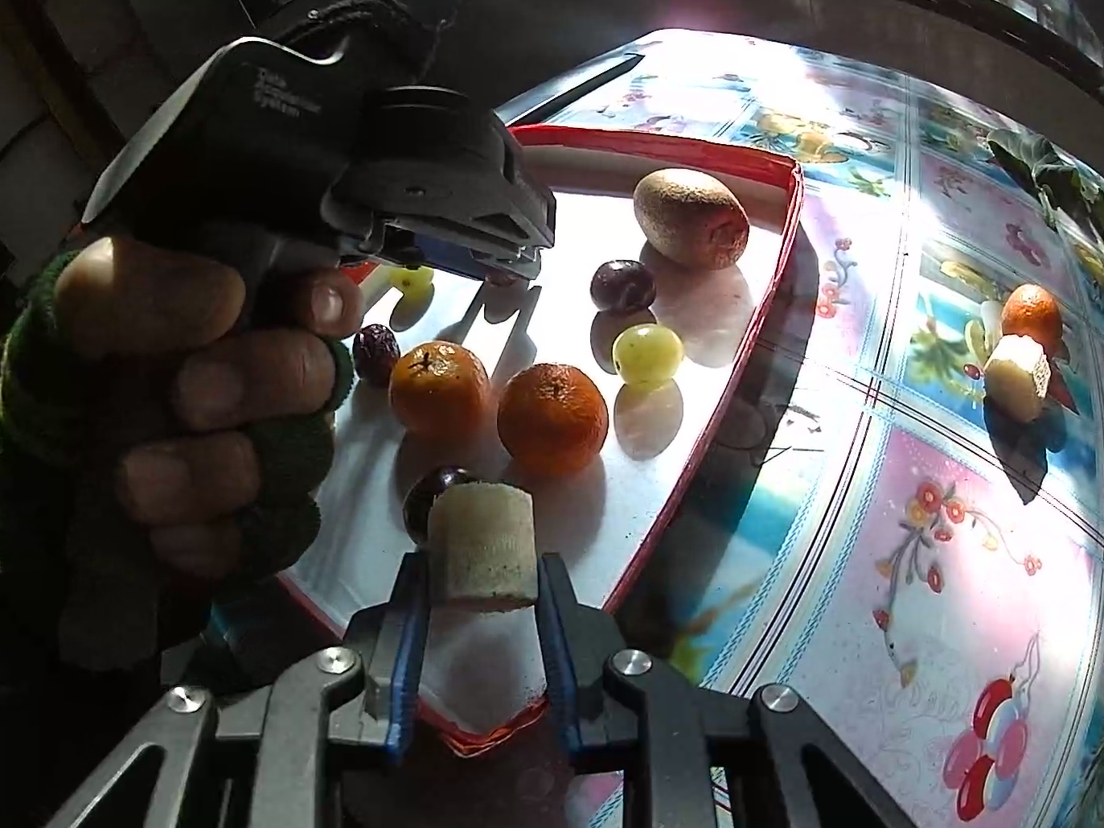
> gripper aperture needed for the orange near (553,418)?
about 3.5 centimeters
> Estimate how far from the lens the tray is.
about 13.7 centimeters
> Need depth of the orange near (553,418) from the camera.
about 14.5 centimeters
